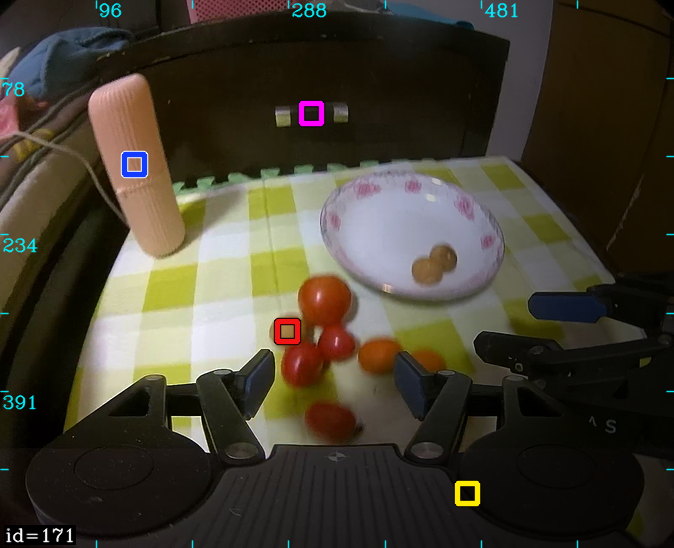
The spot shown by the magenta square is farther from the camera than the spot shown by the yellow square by 0.302 m.
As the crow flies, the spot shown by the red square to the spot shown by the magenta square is 0.271 m.
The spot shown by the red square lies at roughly 0.232 m from the camera.
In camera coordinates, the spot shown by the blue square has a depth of 0.219 m.
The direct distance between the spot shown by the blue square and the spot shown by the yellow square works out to 0.300 m.
